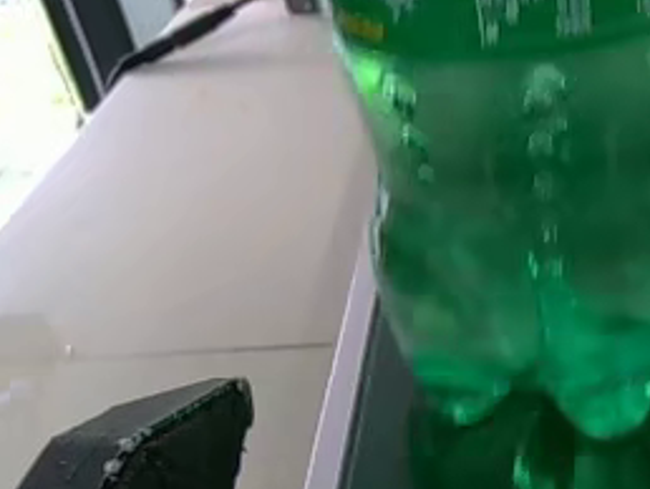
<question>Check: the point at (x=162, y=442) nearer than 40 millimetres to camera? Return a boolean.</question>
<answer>false</answer>
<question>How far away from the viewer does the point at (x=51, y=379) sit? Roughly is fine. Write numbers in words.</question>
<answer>three hundred fifty-two millimetres</answer>
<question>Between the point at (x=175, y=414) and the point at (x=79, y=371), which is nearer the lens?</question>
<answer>the point at (x=175, y=414)</answer>
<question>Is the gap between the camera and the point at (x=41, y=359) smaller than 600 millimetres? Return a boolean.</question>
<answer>true</answer>
